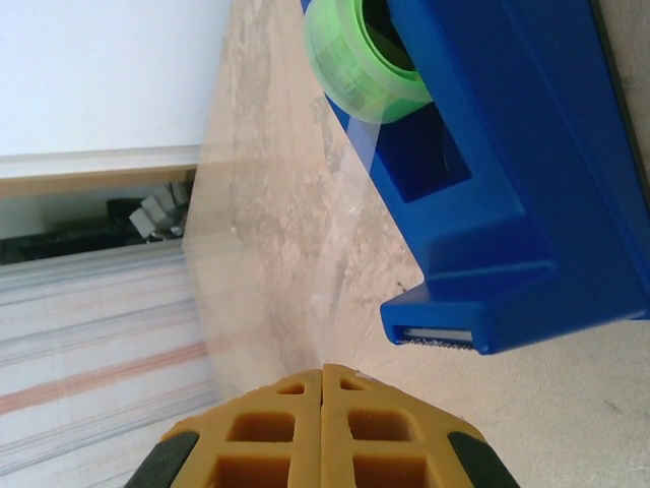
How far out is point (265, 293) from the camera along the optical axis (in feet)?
1.464

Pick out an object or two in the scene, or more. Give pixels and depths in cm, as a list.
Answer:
- green roll [361,56]: 10.1 cm

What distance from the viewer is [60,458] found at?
751 millimetres

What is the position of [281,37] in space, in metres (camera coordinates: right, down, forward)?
(-0.031, -0.158, 0.307)

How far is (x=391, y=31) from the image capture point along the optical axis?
104 millimetres

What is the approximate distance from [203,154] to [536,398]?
553 mm

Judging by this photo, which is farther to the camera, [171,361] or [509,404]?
[171,361]

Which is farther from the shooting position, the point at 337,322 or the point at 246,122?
the point at 246,122

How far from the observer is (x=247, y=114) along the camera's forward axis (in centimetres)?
40.5

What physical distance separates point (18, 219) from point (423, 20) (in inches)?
163.40

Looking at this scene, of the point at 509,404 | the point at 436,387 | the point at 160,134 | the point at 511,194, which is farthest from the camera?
the point at 160,134

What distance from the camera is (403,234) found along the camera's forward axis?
13.8 centimetres

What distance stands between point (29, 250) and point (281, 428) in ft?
13.518

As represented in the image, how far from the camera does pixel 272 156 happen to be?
363mm

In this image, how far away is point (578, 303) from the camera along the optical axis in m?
0.099

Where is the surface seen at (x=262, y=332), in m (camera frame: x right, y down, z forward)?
(-0.072, 0.109, 0.479)

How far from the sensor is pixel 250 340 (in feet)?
1.763

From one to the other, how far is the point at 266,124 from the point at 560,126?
0.965 feet
